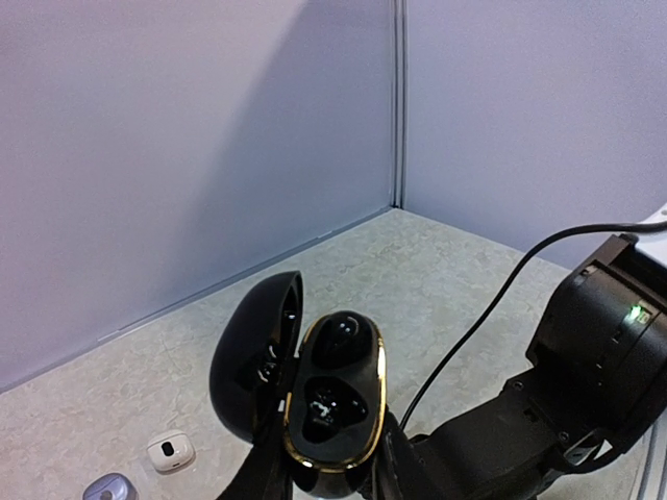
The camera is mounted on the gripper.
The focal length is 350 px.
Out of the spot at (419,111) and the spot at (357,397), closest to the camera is the spot at (357,397).
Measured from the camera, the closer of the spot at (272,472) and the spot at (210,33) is the spot at (272,472).
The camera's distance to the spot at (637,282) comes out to thirteen centimetres.
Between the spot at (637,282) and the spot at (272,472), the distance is seventeen centimetres.
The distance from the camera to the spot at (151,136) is forty-nine centimetres.
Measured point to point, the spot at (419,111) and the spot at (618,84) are fifty centimetres apart.
